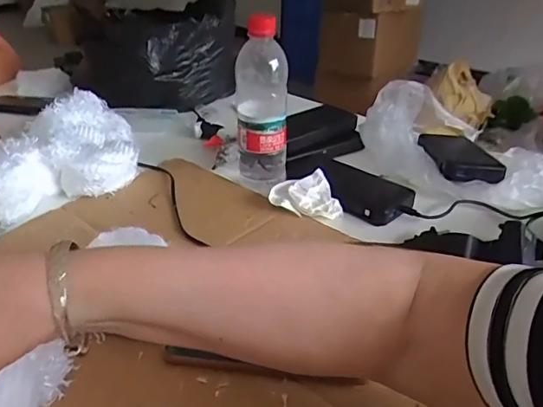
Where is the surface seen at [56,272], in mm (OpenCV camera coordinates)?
(-102, 33, 228)

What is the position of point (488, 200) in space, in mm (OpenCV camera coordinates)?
(266, -4, 622)

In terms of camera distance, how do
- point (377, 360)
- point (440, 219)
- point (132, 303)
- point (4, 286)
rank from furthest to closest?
point (440, 219) > point (377, 360) > point (132, 303) > point (4, 286)

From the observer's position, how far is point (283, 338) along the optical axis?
0.876 ft

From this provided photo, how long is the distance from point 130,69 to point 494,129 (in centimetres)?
233.3

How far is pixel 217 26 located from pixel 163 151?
0.260 meters

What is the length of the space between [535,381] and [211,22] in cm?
80.5

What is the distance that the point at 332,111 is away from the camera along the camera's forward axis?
76.7 cm

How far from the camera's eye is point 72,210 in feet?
2.011

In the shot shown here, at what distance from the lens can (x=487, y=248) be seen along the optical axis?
48.8 centimetres

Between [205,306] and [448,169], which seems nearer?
[205,306]

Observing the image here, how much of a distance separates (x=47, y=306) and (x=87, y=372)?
0.186 meters

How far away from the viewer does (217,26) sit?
2.973 feet

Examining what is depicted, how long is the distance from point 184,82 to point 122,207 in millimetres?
343

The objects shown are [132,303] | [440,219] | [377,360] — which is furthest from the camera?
[440,219]

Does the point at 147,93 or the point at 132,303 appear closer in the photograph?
the point at 132,303

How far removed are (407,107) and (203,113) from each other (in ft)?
1.221

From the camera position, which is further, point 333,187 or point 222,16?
point 222,16

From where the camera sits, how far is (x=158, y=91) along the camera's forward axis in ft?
2.923

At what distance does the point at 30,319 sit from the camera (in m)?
0.220

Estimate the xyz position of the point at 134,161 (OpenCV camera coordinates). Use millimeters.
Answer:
(-190, -58, 671)

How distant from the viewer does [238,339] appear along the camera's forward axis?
0.265 m

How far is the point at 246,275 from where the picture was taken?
27.0 cm
